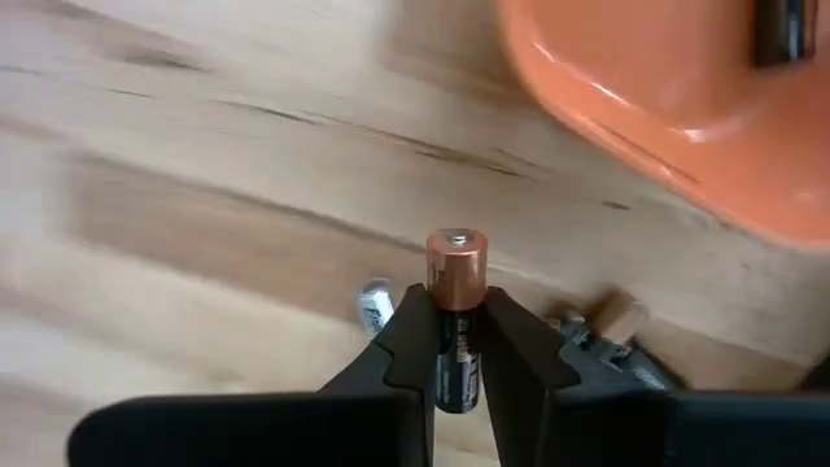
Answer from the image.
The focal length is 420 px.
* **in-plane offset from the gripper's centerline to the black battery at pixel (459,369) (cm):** left by 0.2; down by 0.7
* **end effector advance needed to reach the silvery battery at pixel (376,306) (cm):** 5.3
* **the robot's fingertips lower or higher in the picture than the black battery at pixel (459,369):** higher
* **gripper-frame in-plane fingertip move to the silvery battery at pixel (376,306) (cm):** left by 3.0; down by 3.1
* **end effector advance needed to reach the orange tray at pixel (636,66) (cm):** 5.1
